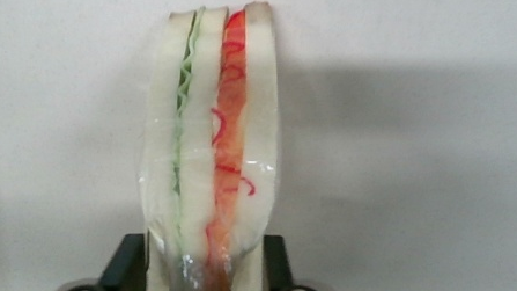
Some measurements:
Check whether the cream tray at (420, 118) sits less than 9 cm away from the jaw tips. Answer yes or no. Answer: No.
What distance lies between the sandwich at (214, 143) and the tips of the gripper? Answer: Roughly 1.7 in.
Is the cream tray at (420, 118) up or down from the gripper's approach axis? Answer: Up.
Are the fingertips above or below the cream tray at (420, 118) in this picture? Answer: Below.
